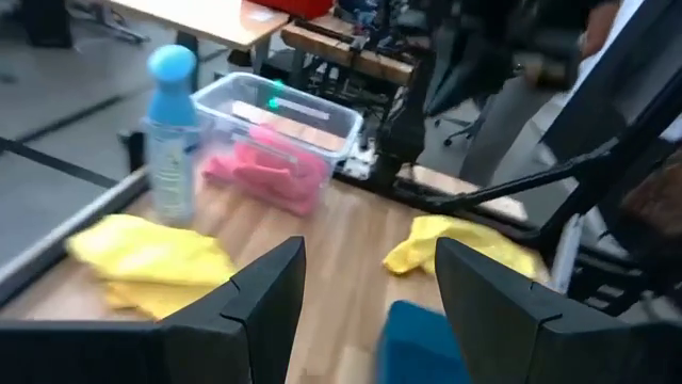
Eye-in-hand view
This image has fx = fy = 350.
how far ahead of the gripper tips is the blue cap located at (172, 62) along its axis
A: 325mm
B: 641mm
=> A
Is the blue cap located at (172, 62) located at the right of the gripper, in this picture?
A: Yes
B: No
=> B
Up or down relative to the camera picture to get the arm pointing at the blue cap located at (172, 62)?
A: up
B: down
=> A
